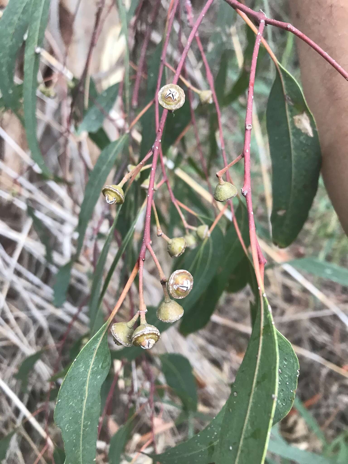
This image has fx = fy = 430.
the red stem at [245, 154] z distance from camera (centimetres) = 10.5
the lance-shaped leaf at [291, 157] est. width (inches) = 0.7
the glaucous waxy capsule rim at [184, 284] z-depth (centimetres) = 11.7
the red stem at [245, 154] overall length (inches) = 2.6
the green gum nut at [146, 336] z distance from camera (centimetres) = 11.1
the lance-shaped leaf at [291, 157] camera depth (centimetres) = 15.6
